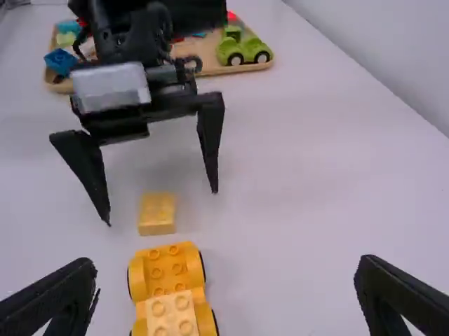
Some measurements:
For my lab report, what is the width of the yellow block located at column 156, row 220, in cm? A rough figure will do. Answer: 3 centimeters.
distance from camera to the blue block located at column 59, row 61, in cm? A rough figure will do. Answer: 41 centimeters.
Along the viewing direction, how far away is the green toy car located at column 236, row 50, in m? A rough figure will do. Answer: 0.46 meters.
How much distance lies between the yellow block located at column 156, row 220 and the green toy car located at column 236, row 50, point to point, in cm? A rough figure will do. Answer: 33 centimeters.
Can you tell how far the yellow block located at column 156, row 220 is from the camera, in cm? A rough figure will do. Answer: 26 centimeters.
